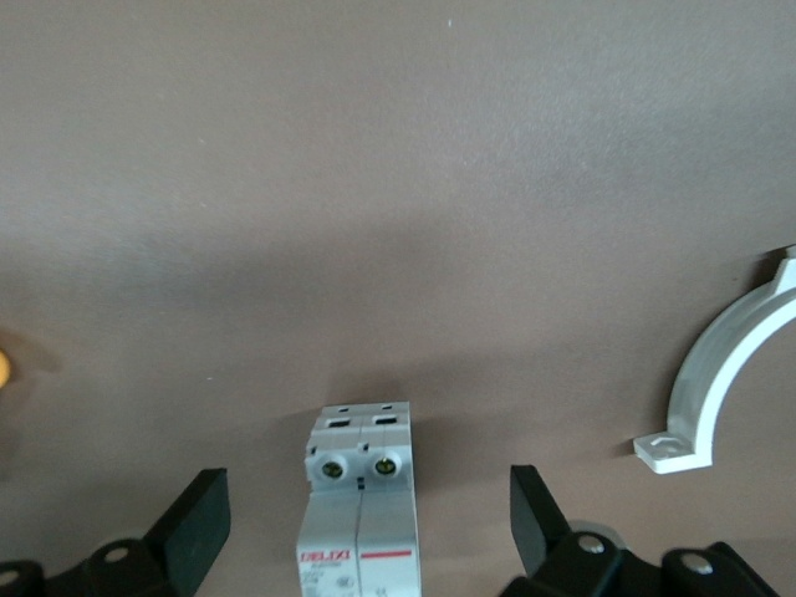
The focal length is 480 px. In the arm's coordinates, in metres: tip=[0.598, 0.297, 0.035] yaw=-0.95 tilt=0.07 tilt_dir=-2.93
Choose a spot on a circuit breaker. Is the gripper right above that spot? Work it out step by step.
Circuit breaker: pixel (358, 514)
Spot straight below the gripper: (369, 475)
Offset right in the picture ≈ -0.003 m
Offset up in the picture ≈ -0.008 m
Picture right, in the arm's axes = (cos(yaw), sin(yaw)) = (cos(-0.95), sin(-0.95)) = (0.582, -0.813)
Picture up, in the arm's axes = (-sin(yaw), cos(yaw)) = (0.813, 0.582)
Move = offset right × picture right + offset up × picture up = -0.003 × (0.582, -0.813) + (-0.008) × (0.813, 0.582) = (-0.008, -0.002) m
New position = tip + move = (0.598, 0.297) + (-0.008, -0.002) = (0.590, 0.295) m
Length of the move = √((-0.008)² + (-0.002)²) = 0.008 m
Lined up (within 0.02 m)? 0.008 < 0.02, so yes
